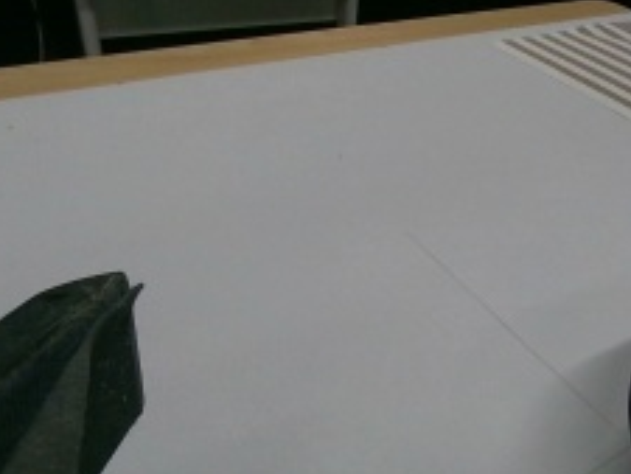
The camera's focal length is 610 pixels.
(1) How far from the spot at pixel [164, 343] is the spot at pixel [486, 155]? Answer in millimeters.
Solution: 220 millimeters
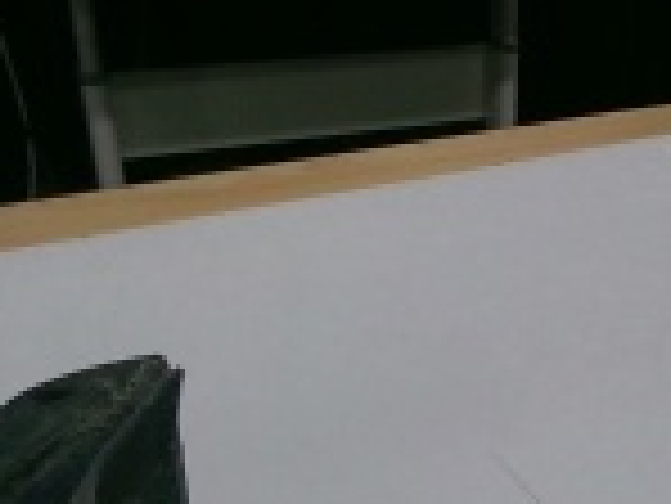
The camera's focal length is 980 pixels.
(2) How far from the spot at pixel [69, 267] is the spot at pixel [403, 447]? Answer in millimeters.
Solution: 181 millimeters
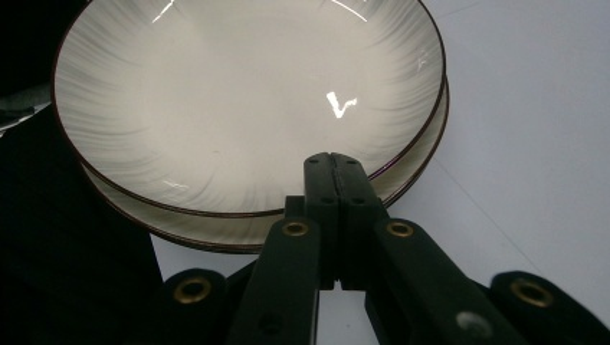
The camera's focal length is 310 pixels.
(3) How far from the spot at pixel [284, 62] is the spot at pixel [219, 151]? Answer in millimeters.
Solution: 74 millimeters
